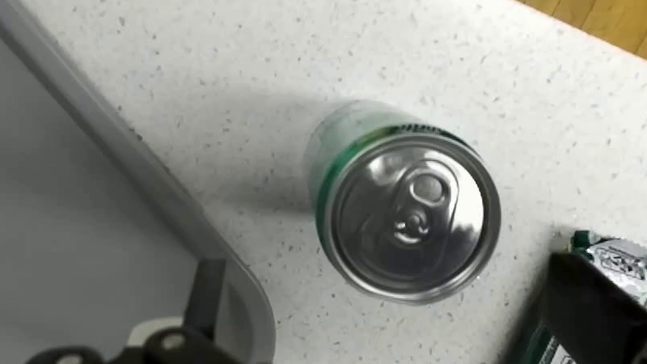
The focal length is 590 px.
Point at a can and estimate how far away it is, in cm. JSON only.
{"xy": [405, 201], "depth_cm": 17.7}
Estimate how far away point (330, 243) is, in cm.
18.1
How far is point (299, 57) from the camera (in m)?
0.265
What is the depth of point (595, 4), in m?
1.071
